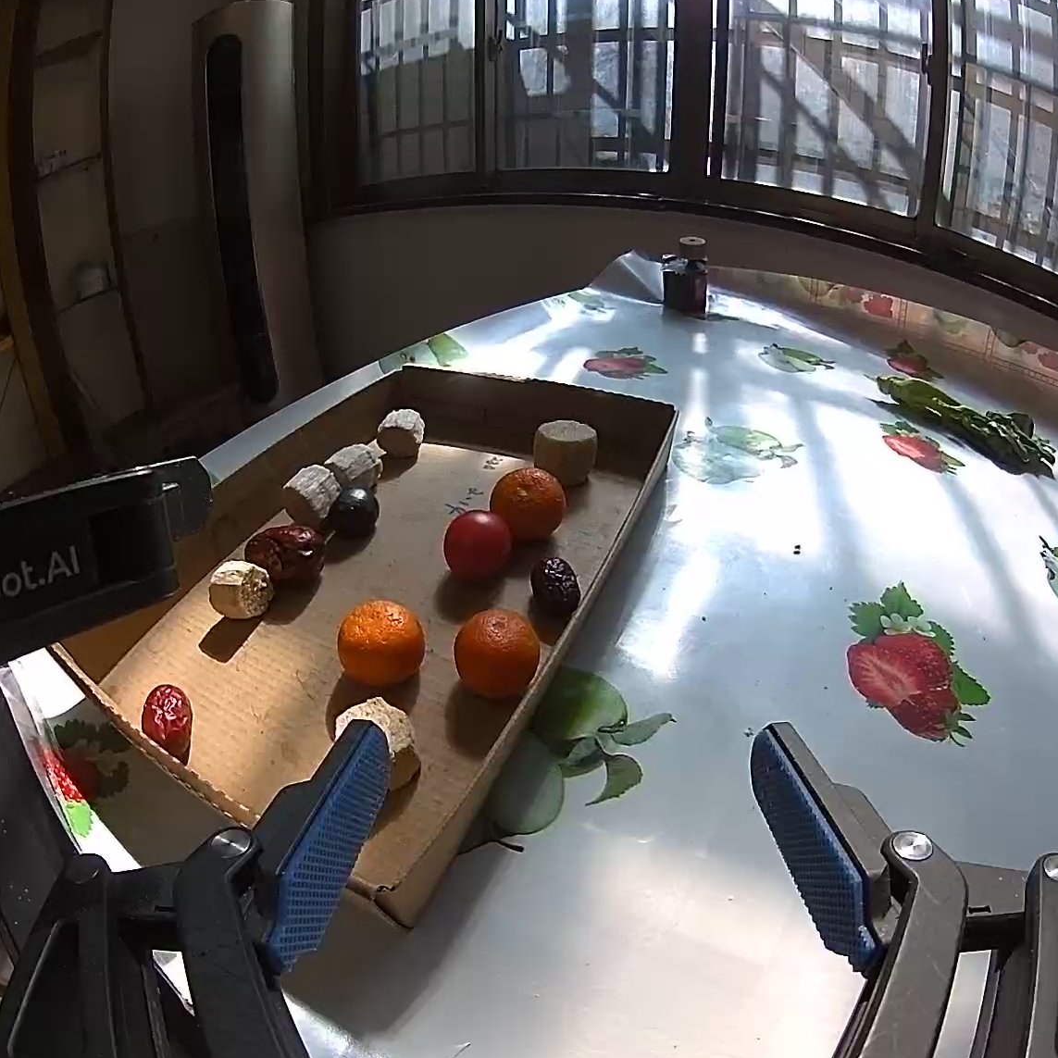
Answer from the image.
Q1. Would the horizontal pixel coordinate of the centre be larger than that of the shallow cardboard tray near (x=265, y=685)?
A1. yes

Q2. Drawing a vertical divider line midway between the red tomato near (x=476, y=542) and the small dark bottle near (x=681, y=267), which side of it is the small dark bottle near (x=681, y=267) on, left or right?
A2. right

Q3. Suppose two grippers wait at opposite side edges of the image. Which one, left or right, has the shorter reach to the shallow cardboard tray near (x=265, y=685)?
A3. left

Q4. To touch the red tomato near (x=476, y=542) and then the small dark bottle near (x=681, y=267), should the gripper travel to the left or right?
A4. right

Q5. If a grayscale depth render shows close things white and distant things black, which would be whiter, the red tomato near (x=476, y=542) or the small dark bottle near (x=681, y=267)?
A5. the red tomato

